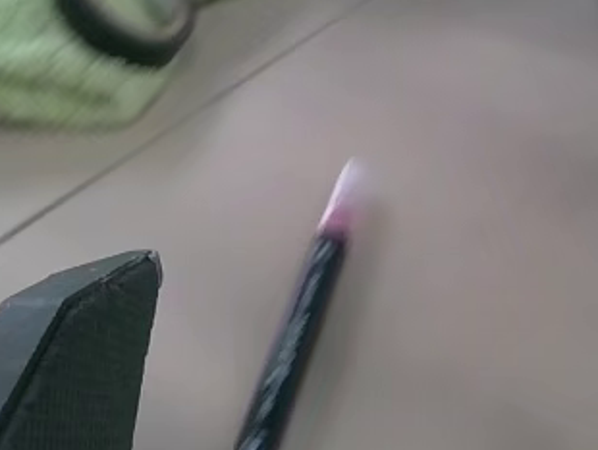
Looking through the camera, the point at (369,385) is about 18.3 centimeters away.
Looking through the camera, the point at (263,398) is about 17.5 centimeters away.
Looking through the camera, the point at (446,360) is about 18.5 centimeters away.
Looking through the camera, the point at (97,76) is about 27.0 centimeters away.
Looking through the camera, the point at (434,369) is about 18.4 centimeters away.
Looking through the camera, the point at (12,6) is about 27.5 centimeters away.
